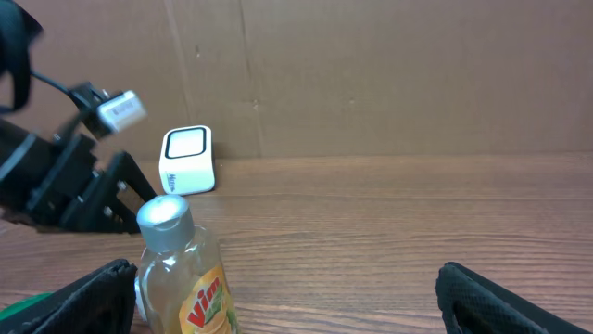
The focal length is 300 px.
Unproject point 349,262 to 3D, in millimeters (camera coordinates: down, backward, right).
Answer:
(114, -355, 66)

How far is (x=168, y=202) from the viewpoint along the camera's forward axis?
0.607 ft

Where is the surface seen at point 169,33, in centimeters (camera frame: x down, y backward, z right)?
(-25.4, -57.6, -24.1)

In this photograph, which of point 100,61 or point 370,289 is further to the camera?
point 100,61

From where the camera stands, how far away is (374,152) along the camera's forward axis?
0.62 metres

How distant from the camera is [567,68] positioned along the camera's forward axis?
19.82 inches

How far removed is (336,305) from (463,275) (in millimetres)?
247

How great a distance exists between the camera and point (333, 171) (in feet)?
1.87

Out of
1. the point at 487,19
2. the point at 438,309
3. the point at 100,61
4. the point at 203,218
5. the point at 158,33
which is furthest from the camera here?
the point at 100,61

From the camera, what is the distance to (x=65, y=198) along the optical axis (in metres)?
0.21

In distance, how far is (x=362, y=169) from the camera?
1.863 feet

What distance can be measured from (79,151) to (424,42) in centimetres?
52.9

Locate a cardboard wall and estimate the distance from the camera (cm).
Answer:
[389,74], 55.0 cm

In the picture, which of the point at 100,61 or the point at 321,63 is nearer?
the point at 321,63

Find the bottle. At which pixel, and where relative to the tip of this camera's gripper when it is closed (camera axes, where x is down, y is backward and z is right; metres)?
(185, 270), offset (0.031, -0.095, -0.068)

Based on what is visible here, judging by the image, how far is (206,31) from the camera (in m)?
0.56

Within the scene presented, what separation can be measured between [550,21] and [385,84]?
10.53 inches

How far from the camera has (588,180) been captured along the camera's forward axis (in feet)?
1.55

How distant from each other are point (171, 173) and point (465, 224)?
45.6 cm
